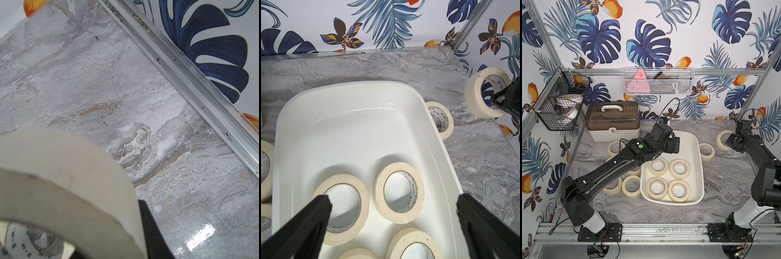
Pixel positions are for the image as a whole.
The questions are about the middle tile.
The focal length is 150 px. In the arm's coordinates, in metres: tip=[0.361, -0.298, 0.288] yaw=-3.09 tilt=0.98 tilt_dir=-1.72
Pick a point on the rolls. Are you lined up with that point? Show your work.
Rolls: at (399, 192)
Going straight down, the gripper lands at: (362, 202)
Offset right in the picture ≈ 0.091 m
Offset up in the picture ≈ 0.018 m
Picture right, in the arm's axes = (cos(yaw), sin(yaw)) = (cos(-3.09), sin(-3.09)) = (-0.999, -0.052)
Picture up, in the arm's axes = (-sin(yaw), cos(yaw)) = (0.052, -0.999)
Move = offset right · picture right + offset up · picture up = 0.091 · (-0.999, -0.052) + 0.018 · (0.052, -0.999) = (-0.090, -0.023) m
New position = tip + move = (0.361, -0.298) + (-0.090, -0.023) = (0.271, -0.321) m
Distance to move = √((-0.090)² + (-0.023)²) = 0.093 m
Lined up (within 0.02 m)? 0.093 ≥ 0.02, so no
